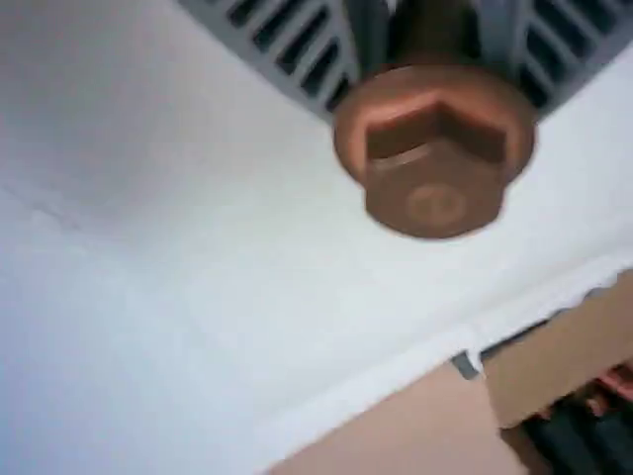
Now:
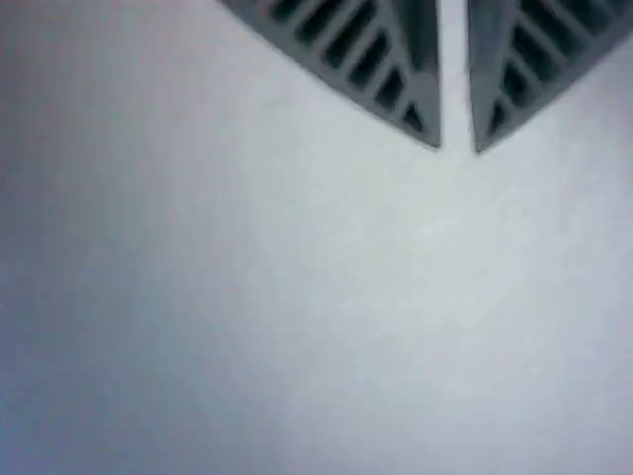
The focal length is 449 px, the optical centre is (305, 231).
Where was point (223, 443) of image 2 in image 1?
out of view
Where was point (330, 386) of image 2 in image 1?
[261, 449]
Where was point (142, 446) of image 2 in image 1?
out of view
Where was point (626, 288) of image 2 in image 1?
[422, 312]
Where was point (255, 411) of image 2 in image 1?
out of view
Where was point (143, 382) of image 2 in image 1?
out of view
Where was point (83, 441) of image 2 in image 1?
out of view
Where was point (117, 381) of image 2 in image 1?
out of view
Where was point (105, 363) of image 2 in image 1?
out of view
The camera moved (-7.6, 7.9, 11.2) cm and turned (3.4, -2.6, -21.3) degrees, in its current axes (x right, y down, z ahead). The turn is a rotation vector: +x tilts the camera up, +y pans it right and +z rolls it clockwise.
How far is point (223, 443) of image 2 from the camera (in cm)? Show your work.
In image 1: out of view, so can't triangulate
Depth ≈ 15.4 cm
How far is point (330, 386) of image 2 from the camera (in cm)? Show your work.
In image 1: (261, 449)
Lens distortion: small
Without the rotation = (261, 449) rotated by (-3.4, 2.6, 21.3) degrees = (197, 452)
Shift in x = 197 − 330 = -133 px
Pixels from centre = 197 − 305 = -108 px
Depth = (focal length × move right − pixels from centre × move ahead) / shift = (449 × (-7.6) − (-108) × 11.2) / (-133) = (-3412.4 − (-1209.6)) / (-133) = -2202.8 / (-133) = 16.6 cm
